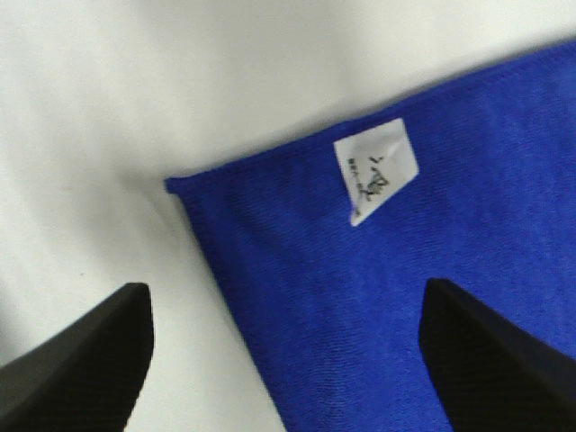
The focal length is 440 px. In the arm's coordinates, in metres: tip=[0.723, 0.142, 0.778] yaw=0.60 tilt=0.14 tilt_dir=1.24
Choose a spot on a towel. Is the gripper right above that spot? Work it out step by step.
Towel: at (322, 292)
Spot straight below the gripper: (270, 245)
Error right in the image ≈ 0.021 m
Error up in the image ≈ -0.019 m
Image right, in the arm's axes = (cos(yaw), sin(yaw)) = (cos(0.60), sin(0.60)) = (0.825, 0.565)
Image up, in the arm's axes = (-sin(yaw), cos(yaw)) = (-0.565, 0.825)
Move = error right * image right + error up * image up = 0.021 * (0.825, 0.565) + (-0.019) * (-0.565, 0.825) = (0.028, -0.004) m
New position = tip + move = (0.723, 0.142) + (0.028, -0.004) = (0.751, 0.138) m
Length of the move = sqrt(0.028^2 + (-0.004)^2) = 0.028 m
Lined up (within 0.02 m)? 0.028 >= 0.02, so no
